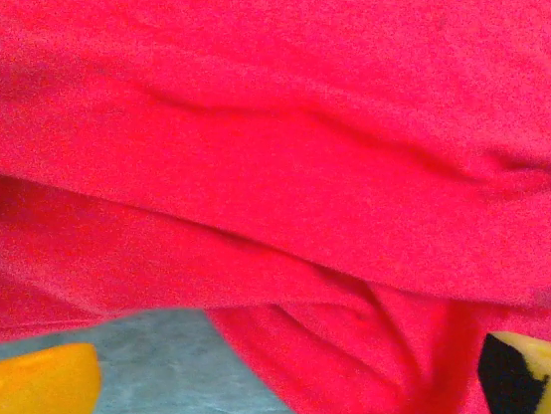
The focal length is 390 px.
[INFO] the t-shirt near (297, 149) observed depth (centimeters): 18.9
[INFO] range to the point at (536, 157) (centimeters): 23.9
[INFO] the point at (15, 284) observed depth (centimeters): 14.8
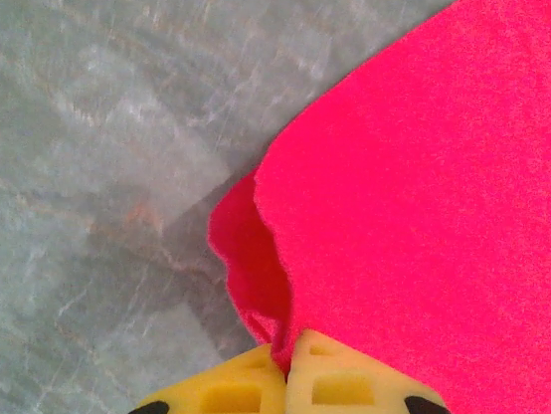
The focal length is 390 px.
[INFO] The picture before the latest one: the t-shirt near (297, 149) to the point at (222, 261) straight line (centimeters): 6.5
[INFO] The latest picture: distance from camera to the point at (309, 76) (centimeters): 22.8
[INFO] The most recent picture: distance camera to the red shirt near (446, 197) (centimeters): 21.1
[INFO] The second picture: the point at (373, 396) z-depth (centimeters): 6.7
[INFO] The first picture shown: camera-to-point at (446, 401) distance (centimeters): 20.2
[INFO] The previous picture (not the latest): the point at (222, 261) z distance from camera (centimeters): 16.7
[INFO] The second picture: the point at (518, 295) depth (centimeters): 21.6
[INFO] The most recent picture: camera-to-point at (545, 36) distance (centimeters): 22.8
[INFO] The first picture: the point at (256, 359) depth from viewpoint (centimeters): 18.2
